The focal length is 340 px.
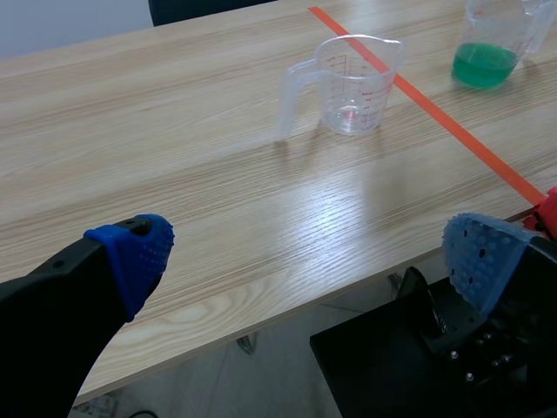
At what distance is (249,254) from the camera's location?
317 mm

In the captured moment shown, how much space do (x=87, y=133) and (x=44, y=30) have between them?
0.460 m

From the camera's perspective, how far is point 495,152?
0.385m

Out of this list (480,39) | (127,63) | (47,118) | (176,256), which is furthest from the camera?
(127,63)

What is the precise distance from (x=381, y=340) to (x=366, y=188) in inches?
10.69

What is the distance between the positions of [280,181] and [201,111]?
170mm

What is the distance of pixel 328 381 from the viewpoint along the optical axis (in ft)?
1.593

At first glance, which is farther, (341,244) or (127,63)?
(127,63)

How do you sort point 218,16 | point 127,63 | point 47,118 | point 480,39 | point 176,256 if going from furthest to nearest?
point 218,16 → point 127,63 → point 47,118 → point 480,39 → point 176,256

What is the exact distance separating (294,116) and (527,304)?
0.392 m

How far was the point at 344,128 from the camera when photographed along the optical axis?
0.406 meters

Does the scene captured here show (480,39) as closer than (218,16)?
Yes

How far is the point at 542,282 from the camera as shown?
0.078 meters

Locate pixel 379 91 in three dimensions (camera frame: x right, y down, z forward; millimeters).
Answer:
(102, -132, 359)

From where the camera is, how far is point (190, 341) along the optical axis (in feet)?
0.888

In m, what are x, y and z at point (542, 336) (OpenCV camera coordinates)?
(0.060, 0.028, 0.078)

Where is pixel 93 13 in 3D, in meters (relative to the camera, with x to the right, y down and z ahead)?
(-0.433, -0.467, 0.779)

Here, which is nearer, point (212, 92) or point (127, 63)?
point (212, 92)

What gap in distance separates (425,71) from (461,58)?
5.0 centimetres

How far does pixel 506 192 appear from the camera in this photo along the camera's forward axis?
0.350 metres

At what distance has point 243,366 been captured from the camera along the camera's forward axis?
95.3 cm

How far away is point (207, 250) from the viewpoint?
1.057 feet

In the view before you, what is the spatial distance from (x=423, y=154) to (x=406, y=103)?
3.88 inches
